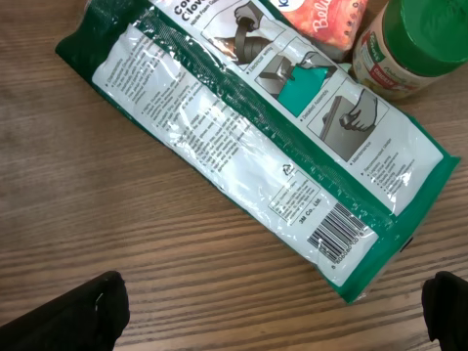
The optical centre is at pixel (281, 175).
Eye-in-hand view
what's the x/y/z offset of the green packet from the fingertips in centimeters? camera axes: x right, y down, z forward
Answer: 3.8, -4.0, 12.9
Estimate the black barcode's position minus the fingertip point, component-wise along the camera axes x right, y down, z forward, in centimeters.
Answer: 4.2, 0.9, 13.6
